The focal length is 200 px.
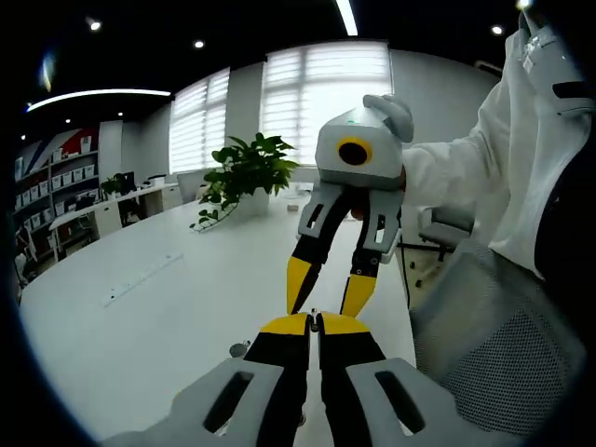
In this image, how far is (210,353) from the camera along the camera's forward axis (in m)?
0.210

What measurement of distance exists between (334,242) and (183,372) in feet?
1.679

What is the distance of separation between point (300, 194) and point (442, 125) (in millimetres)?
1962

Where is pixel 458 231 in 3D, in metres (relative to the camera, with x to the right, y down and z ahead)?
(1.423, 0.035, 1.508)

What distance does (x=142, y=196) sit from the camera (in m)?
2.654

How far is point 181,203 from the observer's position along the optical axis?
2749mm

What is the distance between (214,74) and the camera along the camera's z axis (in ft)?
7.977

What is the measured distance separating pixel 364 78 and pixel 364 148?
8.549ft

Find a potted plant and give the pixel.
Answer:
[243, 172]

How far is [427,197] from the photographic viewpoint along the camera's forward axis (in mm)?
221

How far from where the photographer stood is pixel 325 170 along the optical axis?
0.172m

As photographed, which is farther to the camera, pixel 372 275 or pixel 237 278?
pixel 237 278

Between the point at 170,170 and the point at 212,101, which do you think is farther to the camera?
the point at 170,170

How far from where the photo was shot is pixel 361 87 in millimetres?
1945

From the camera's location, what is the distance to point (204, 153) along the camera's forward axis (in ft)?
9.687

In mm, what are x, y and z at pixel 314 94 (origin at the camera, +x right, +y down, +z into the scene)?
(52, -1724, 2138)

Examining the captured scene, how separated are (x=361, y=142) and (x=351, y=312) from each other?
12.5 centimetres
